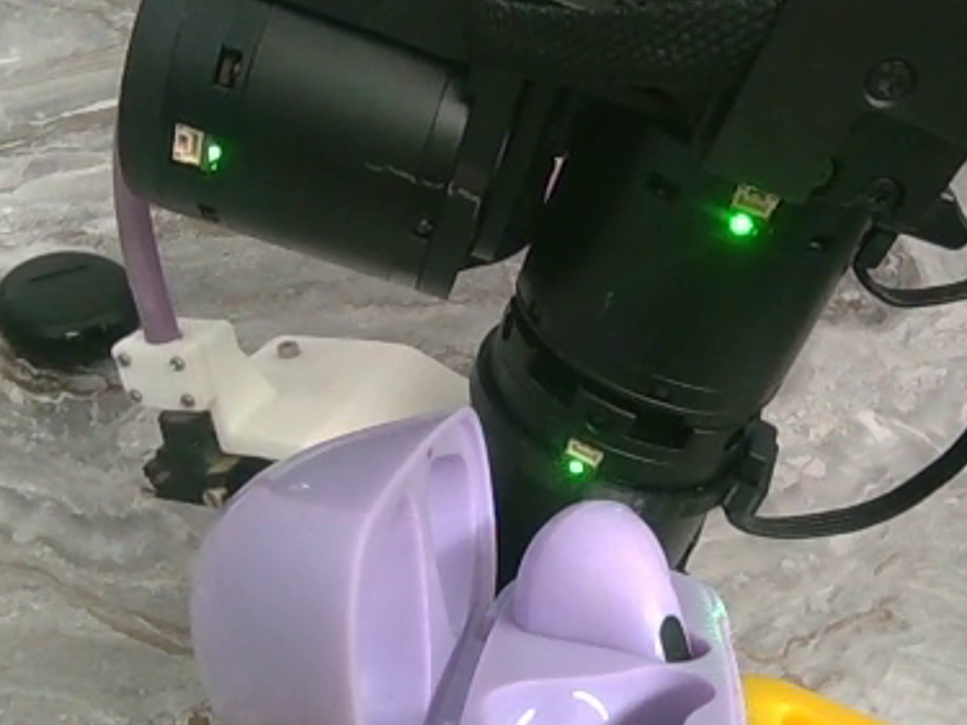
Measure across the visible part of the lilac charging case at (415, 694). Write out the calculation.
True size ≈ 3.6 cm
Endpoints: (210, 694), (741, 694)
Size in the image = 741 − 210 = 531 px
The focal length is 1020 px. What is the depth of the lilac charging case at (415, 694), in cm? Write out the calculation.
Distance = focal length × true size / size in the image = 1020 × 3.6 / 531 = 6.9 cm
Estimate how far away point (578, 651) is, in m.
0.076
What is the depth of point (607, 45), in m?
0.144
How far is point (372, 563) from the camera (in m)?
0.062
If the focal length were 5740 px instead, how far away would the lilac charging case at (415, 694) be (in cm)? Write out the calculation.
Distance = focal length × true size / size in the image = 5740 × 3.6 / 531 = 38.9 cm
